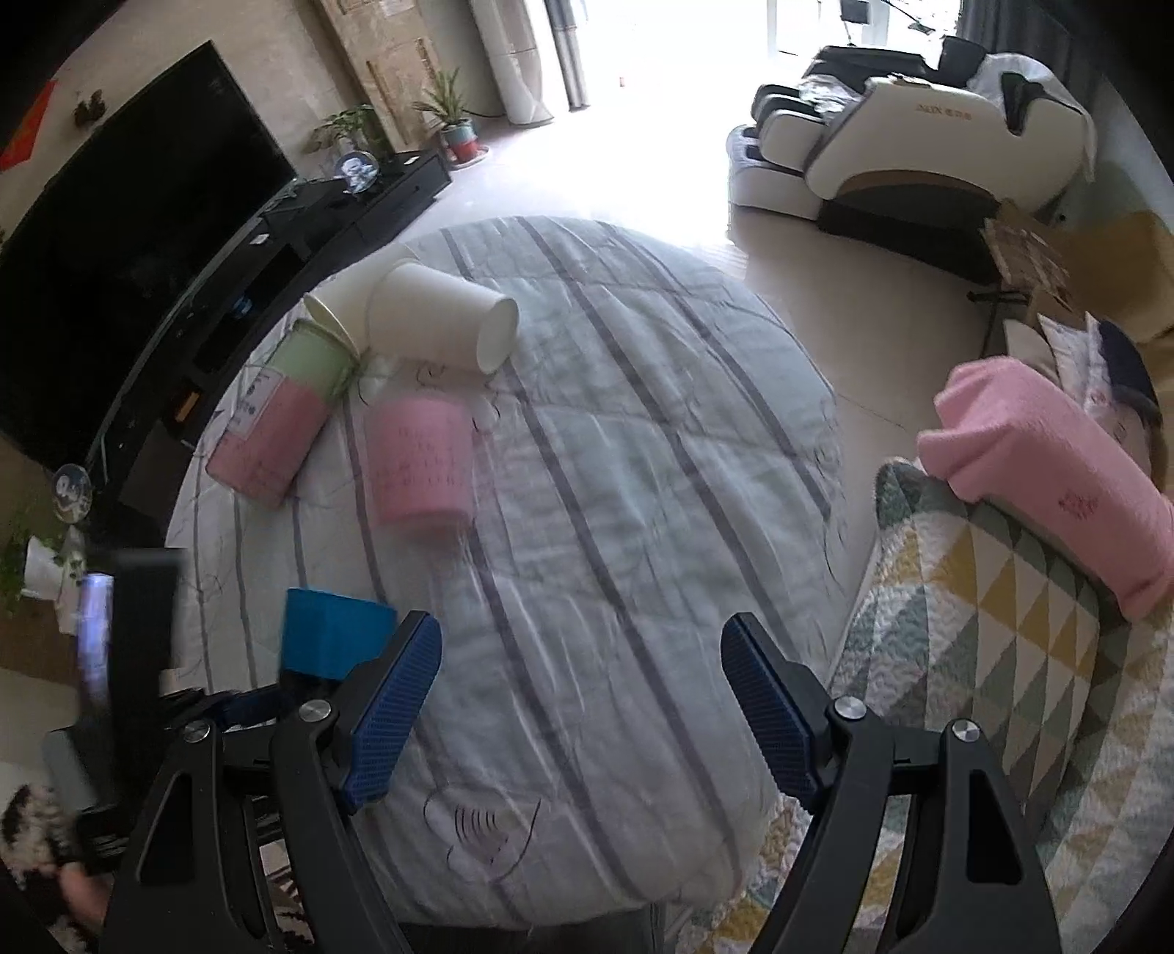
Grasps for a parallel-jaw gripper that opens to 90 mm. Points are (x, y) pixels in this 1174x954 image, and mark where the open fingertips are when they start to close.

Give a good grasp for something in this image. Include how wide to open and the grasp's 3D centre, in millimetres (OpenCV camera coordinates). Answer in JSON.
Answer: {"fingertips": [[361, 477], [492, 466]], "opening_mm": 86, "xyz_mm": [-89, -17, 245]}

